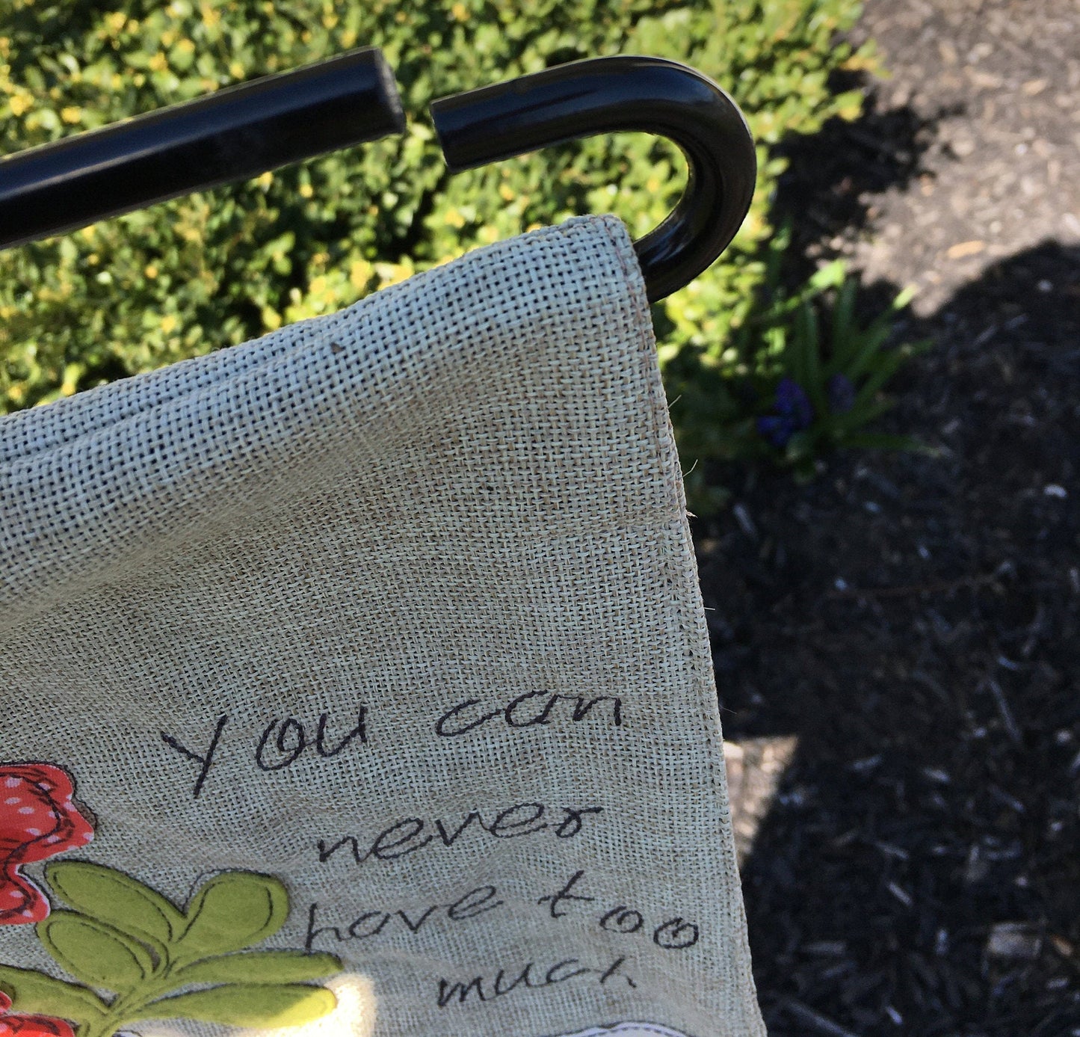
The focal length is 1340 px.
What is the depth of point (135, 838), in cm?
23.5
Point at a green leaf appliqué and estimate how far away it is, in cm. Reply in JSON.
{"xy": [245, 1005], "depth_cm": 26.6}
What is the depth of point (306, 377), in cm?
19.6
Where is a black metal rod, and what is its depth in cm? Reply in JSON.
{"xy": [613, 112], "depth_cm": 19.2}
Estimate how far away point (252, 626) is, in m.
0.21
